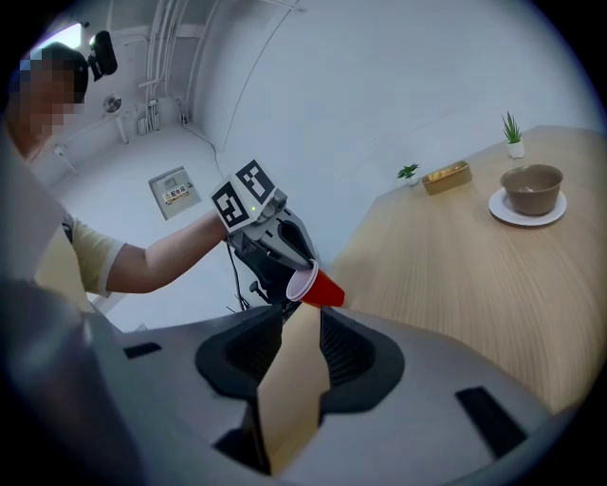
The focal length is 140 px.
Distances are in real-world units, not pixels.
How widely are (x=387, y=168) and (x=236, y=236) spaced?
0.834m

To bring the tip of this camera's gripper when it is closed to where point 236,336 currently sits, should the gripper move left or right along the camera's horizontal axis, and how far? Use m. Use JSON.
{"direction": "left", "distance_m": 0.026}

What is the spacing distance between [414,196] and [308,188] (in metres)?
0.793

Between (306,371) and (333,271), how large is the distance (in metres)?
0.245

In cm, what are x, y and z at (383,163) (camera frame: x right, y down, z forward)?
(44.8, -41.2, 67.8)

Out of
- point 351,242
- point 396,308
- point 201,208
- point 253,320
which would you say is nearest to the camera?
point 253,320

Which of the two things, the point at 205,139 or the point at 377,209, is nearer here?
the point at 377,209

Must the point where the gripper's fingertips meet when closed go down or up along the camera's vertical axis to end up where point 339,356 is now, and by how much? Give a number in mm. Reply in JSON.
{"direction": "down", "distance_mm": 29}

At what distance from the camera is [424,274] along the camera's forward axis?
0.176 metres

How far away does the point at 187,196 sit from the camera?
136.2 cm

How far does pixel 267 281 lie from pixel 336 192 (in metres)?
1.135

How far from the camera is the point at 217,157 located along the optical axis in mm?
1596

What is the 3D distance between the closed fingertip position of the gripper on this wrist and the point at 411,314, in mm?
154

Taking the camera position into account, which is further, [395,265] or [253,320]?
[395,265]

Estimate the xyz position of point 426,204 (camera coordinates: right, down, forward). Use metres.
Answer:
(0.362, -0.098, 0.337)

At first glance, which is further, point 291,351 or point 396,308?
point 291,351

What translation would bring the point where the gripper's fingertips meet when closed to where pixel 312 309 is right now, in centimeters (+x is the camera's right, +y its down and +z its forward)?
(2.8, 9.3, 16.7)

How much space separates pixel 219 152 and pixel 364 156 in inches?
70.47

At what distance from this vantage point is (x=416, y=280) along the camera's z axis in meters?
0.178

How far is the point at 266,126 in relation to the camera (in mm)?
993

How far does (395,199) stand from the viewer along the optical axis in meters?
0.541

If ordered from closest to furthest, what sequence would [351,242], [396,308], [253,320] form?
[253,320] → [396,308] → [351,242]

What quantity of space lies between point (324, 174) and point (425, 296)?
37.57 inches

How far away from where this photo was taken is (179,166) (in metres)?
1.320

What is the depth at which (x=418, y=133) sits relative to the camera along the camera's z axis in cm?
48.2

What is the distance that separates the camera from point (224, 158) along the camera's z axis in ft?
5.144

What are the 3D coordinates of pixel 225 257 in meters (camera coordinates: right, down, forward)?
(-0.873, 0.221, 1.501)
